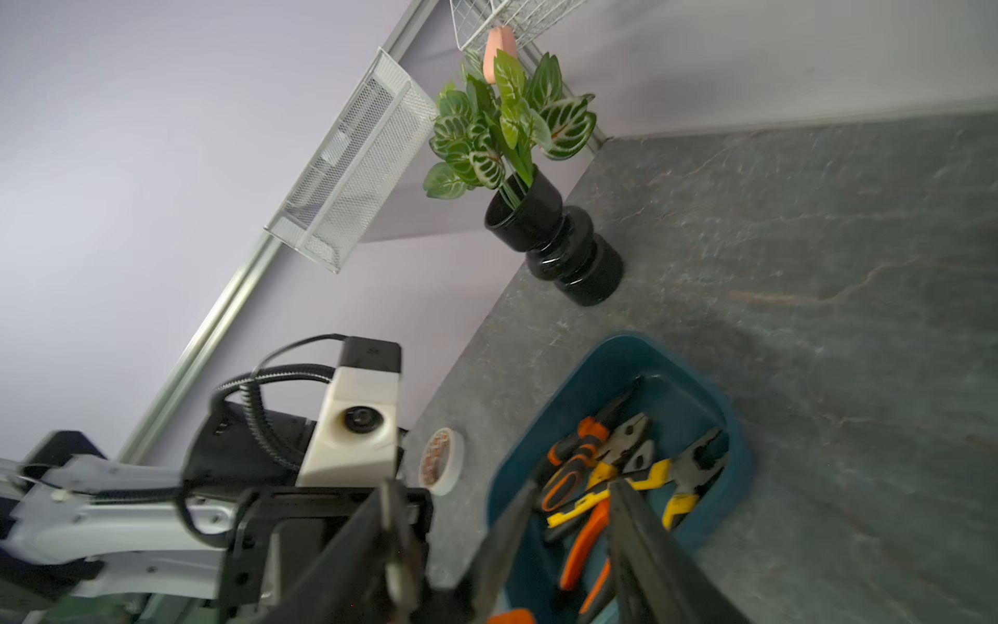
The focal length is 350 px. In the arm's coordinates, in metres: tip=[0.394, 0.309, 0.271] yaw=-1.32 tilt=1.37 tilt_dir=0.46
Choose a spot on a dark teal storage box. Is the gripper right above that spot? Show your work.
Dark teal storage box: pixel (684, 406)
Spot straight below the gripper: (805, 615)
Error right in the image ≈ -0.019 m
Error up in the image ≈ 0.142 m
Image right, in the arm's axes = (cos(yaw), sin(yaw)) = (cos(-1.32), sin(-1.32)) = (0.248, -0.969)
Image up, in the arm's axes = (-sin(yaw), cos(yaw)) = (0.969, 0.248)
Move = error right * image right + error up * image up = -0.019 * (0.248, -0.969) + 0.142 * (0.969, 0.248) = (0.133, 0.054) m
Goal = tip + move = (0.394, 0.309) + (0.133, 0.054) = (0.527, 0.363) m
Distance to move = sqrt(0.133^2 + 0.054^2) = 0.144 m
Lined up (within 0.02 m)? 0.144 >= 0.02, so no
